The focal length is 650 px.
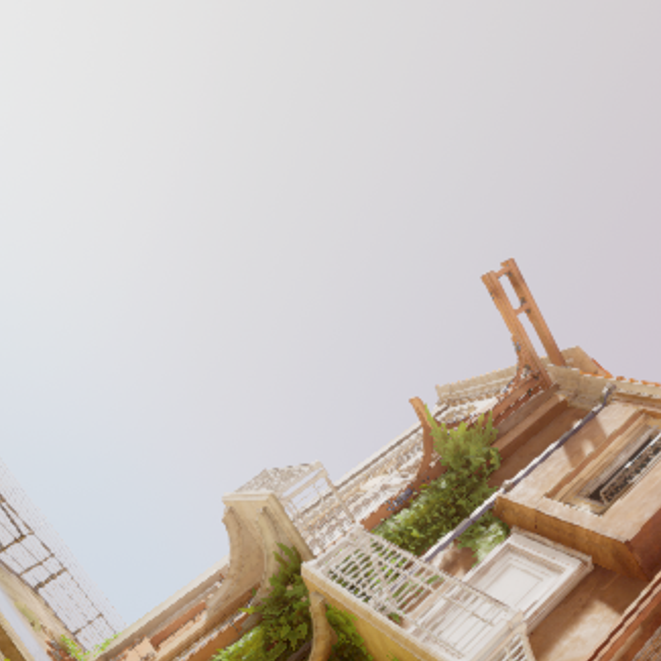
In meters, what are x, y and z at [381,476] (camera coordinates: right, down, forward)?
(1.44, 4.12, 17.32)

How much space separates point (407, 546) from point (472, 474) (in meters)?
2.27

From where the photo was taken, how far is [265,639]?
1067 centimetres

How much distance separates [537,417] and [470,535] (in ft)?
12.4

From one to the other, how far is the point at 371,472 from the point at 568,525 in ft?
26.9

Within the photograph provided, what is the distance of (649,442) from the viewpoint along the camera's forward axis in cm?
1238

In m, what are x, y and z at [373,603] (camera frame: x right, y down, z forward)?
(0.77, 4.88, 10.83)

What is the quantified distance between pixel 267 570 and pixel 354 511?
3.74 m

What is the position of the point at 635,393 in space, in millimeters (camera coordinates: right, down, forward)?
(6466, 1390, 13121)

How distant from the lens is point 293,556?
39.0 ft

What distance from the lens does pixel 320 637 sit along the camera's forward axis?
30.6 ft

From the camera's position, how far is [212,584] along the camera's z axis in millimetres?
15973

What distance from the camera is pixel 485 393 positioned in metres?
18.8

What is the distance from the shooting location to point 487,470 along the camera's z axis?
1343 cm

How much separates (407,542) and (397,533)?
310 millimetres

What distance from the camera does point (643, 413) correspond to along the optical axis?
1277 centimetres

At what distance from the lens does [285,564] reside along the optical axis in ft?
38.7

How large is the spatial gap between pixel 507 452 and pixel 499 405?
124 centimetres
